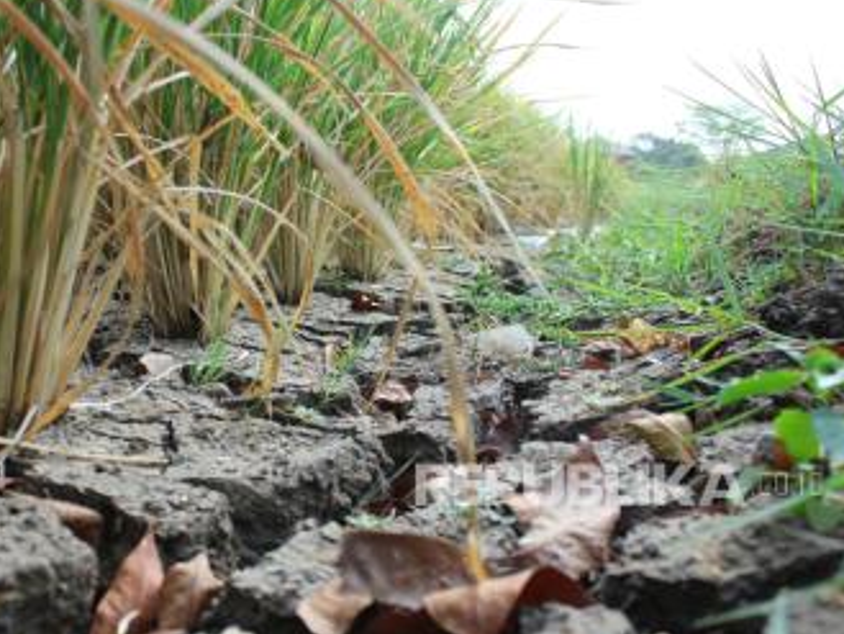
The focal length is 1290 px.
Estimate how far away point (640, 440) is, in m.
0.814
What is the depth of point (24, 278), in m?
0.754
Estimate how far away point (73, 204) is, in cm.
74.4
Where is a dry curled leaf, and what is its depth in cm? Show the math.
Position in the image: (422, 599)
Endpoints: (298, 607), (586, 596)
Apparent span = sqrt((586 - 298)**2 + (607 - 596)**2) = 288 px
Real span ~ 13.8 cm
Depth = focal length * real span / apparent span = 1290 * 13.8 / 288 = 61.8 cm
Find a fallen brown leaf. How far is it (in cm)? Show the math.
Position in the image: (496, 604)
Endpoints: (437, 622), (575, 583)
Apparent span = sqrt((575 - 437)**2 + (622 - 583)**2) = 143 px
Real span ~ 6.6 cm
Depth = focal length * real span / apparent span = 1290 * 6.6 / 143 = 59.5 cm
